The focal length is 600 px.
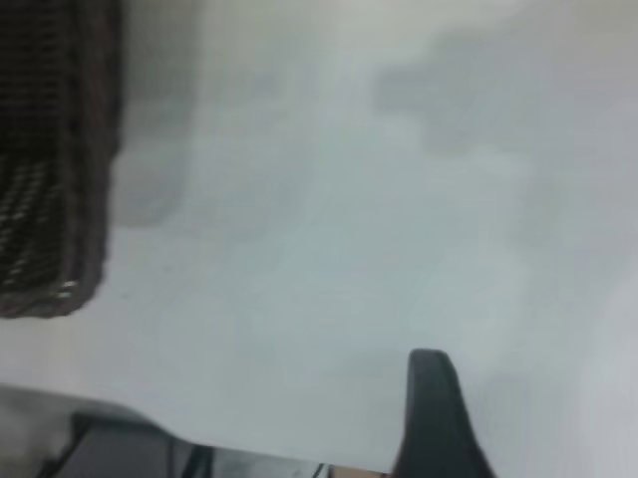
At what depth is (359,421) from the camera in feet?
1.29

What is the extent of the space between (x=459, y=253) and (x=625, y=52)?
4.90 inches

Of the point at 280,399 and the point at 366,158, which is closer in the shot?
the point at 366,158

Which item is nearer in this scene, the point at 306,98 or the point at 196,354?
the point at 306,98

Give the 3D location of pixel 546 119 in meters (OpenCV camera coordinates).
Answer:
(0.113, -0.061, 0.296)

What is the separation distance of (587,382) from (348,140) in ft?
0.67

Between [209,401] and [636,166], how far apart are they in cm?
28.5

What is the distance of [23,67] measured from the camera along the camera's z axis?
299 millimetres

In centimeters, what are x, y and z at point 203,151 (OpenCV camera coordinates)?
(-5.9, -5.0, 32.6)

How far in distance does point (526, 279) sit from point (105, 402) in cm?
28.2

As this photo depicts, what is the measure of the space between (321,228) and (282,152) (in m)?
0.05

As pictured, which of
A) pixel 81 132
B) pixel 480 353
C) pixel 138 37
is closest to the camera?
pixel 81 132

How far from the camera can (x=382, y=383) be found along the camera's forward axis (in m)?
0.38

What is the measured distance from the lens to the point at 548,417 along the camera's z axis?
0.37 metres

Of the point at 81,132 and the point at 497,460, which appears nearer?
the point at 81,132

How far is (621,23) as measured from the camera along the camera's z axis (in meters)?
0.27

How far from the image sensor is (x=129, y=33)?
304 mm

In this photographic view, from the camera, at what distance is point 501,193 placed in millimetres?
316

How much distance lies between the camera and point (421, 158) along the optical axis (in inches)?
12.31

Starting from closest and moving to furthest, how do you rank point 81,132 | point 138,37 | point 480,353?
point 81,132
point 138,37
point 480,353

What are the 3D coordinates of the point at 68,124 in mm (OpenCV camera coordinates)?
(-92, -45, 229)

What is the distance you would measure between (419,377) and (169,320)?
0.28 meters

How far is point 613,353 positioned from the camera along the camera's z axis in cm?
35.0
